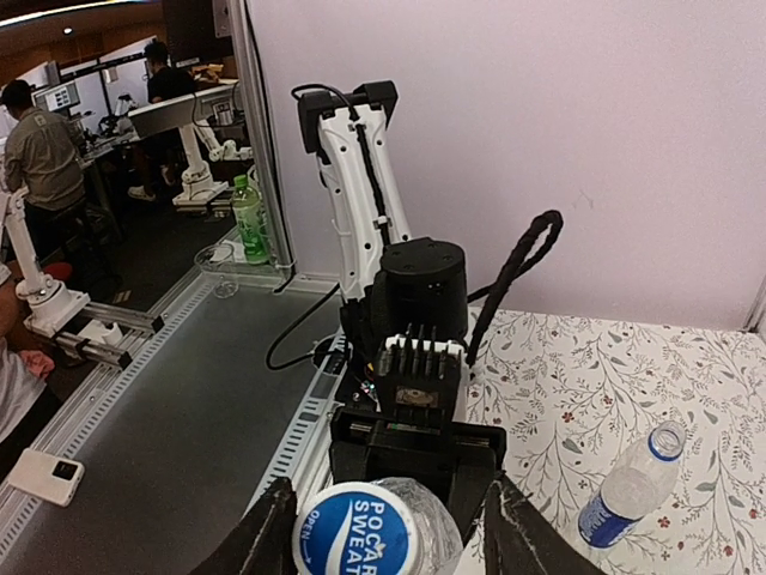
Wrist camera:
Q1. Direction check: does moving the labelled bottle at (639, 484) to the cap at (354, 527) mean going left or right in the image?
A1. left

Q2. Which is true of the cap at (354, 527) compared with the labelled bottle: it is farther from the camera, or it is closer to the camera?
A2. closer

